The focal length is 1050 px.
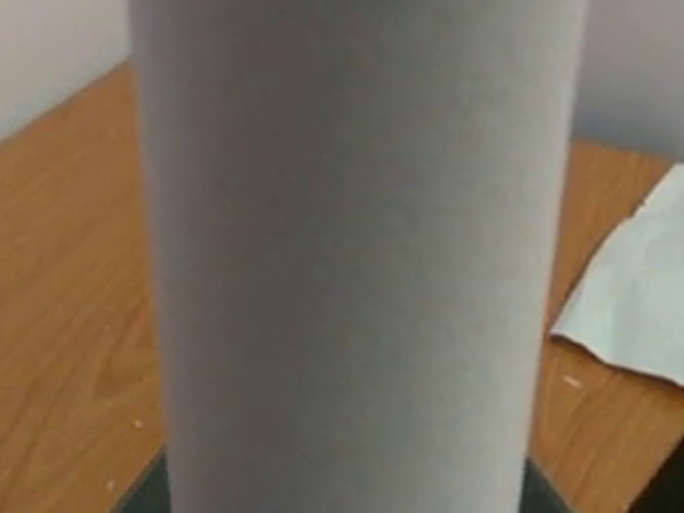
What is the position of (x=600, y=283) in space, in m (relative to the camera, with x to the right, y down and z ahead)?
(0.140, 0.013, 0.575)

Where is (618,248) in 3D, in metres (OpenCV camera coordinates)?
(0.159, -0.006, 0.606)

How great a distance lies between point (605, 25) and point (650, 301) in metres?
0.238

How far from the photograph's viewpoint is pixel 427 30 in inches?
1.67

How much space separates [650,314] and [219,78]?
0.539 metres

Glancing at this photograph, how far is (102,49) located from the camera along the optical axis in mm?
757

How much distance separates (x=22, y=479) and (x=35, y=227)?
188mm

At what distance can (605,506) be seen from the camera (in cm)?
45.2

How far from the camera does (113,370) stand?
500 millimetres

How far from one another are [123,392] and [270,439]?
44.9cm

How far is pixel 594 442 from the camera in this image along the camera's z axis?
0.482 m

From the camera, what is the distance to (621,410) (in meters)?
0.499

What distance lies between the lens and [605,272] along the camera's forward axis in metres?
0.585

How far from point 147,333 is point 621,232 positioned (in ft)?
0.927

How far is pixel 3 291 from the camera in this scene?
544mm

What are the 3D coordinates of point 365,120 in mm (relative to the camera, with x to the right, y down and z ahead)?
(1, -6, 44)

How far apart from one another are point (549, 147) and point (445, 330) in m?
0.010

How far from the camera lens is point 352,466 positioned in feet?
0.179
